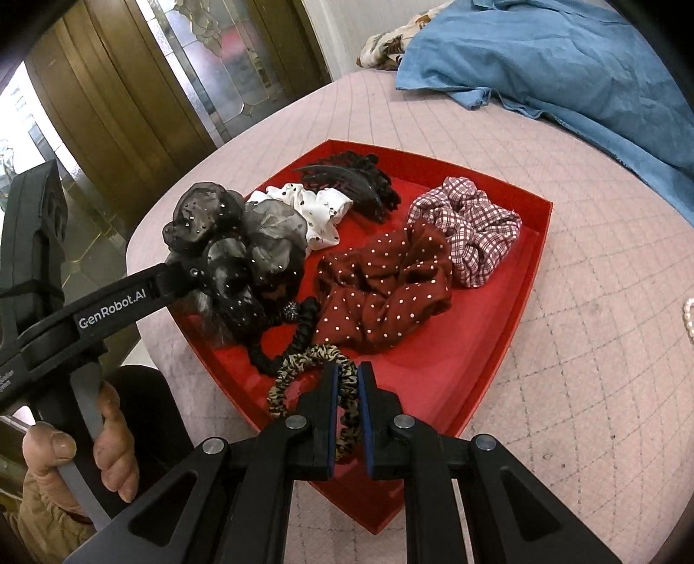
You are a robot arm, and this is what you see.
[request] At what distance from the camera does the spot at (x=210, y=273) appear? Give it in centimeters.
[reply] 13.2 centimeters
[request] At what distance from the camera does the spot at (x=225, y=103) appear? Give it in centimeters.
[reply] 68.4 centimeters
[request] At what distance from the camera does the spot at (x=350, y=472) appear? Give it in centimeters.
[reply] 11.9 centimeters
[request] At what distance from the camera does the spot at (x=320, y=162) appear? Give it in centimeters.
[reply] 21.8 centimeters
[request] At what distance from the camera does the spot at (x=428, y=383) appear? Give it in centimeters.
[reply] 13.5 centimeters
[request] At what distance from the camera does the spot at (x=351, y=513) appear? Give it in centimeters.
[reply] 8.1 centimeters
